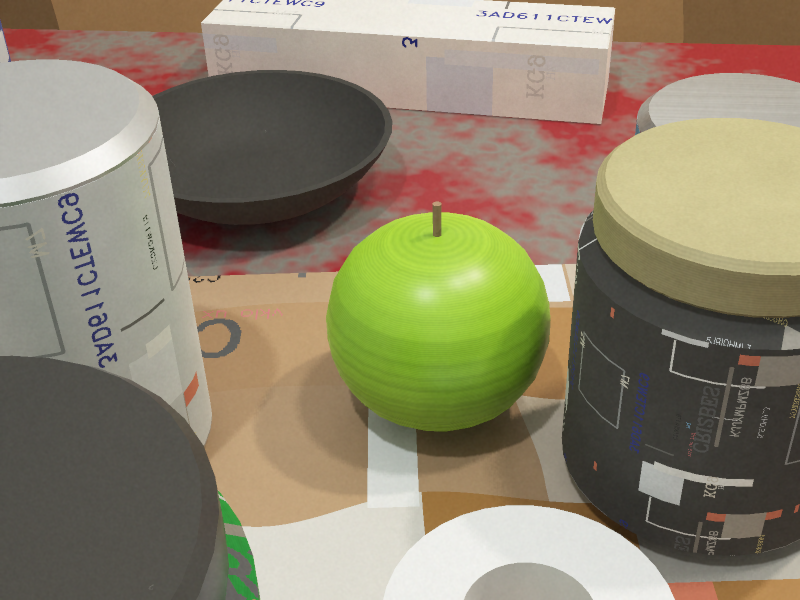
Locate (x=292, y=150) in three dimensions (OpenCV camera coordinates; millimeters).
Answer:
(-47, -65, 466)

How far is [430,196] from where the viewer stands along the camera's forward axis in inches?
17.30

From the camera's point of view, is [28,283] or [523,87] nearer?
[28,283]

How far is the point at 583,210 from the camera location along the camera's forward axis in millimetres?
427

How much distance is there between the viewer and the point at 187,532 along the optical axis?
13.9cm

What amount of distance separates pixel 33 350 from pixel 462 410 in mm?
115

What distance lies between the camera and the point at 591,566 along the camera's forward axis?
0.852 ft

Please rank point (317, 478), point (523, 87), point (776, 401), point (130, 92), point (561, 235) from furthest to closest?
point (523, 87)
point (561, 235)
point (317, 478)
point (130, 92)
point (776, 401)

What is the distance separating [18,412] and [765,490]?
0.599 feet

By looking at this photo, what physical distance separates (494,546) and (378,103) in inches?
9.23

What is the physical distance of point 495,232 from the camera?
0.31m

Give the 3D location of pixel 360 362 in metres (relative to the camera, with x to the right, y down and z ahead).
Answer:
(-0.011, 0.017, 0.299)

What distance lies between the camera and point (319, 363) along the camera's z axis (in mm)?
355

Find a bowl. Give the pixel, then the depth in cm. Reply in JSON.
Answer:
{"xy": [268, 143], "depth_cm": 47.1}

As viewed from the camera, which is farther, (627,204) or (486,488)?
(486,488)

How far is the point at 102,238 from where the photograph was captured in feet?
0.83

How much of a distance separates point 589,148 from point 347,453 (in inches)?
8.29

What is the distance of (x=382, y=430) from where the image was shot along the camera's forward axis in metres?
0.33
